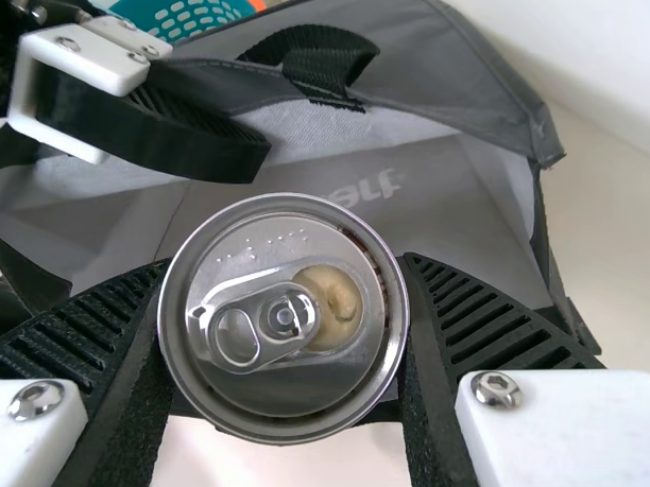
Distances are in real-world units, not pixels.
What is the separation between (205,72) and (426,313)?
14.1cm

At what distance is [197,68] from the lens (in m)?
0.17

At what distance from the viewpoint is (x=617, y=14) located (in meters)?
0.33

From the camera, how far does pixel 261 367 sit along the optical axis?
92 millimetres

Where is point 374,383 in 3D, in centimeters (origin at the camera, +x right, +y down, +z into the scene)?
(1.1, 3.1, 9.2)

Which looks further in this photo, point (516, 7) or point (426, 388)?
point (516, 7)

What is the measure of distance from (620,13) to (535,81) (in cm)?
11.9

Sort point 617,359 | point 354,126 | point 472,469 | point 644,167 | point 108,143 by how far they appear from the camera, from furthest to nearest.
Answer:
point 644,167 → point 617,359 → point 354,126 → point 108,143 → point 472,469

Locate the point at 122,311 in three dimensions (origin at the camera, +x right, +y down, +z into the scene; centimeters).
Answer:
(-4.5, 1.5, 9.2)

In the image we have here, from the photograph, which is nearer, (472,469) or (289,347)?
(472,469)

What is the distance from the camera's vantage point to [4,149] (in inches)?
7.09

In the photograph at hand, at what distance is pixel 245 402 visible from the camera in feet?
0.30

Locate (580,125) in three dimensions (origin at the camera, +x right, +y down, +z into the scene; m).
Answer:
(0.263, -0.122, 0.427)

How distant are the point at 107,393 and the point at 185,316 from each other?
24 millimetres

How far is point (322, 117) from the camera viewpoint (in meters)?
0.20

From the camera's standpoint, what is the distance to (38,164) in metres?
0.20

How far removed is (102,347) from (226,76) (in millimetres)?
131

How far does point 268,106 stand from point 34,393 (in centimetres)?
15.5

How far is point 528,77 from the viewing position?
0.45 m

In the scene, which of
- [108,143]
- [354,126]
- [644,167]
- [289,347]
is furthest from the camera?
[644,167]

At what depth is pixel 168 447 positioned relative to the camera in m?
0.41

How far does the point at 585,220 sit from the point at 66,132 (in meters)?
0.41
